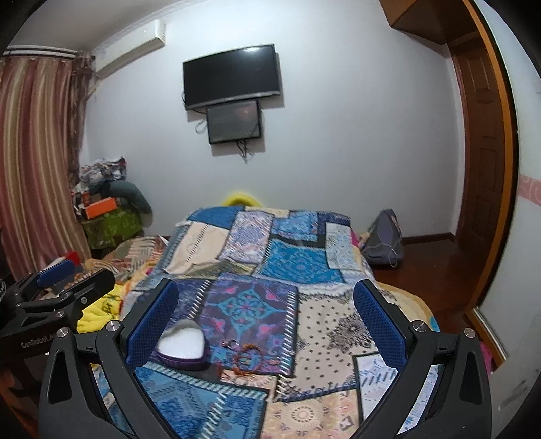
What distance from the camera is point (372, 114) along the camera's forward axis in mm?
1285

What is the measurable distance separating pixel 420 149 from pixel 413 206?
51.6 cm

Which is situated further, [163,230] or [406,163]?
[163,230]

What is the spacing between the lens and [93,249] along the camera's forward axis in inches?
57.56

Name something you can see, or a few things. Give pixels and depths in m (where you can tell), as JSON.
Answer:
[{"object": "box", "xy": [180, 345], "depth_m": 0.293}, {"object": "bracelet", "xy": [248, 359]}, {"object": "dark bag", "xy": [383, 239], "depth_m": 1.349}]

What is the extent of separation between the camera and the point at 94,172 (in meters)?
1.351

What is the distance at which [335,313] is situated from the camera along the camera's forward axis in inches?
14.74

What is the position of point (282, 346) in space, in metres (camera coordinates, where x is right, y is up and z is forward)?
(0.034, -0.222, 0.327)

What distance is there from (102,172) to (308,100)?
178.5cm

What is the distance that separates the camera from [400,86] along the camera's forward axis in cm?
114.7

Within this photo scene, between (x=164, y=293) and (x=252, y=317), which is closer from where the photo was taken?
(x=164, y=293)

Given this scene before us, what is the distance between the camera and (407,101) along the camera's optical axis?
1183 millimetres

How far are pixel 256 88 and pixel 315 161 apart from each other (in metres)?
0.701

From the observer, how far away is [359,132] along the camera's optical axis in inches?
53.30

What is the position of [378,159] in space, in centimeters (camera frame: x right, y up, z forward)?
(89.6, 49.7, 140.7)

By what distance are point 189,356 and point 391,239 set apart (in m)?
1.504

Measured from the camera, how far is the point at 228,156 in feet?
5.051

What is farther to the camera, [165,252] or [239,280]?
[165,252]
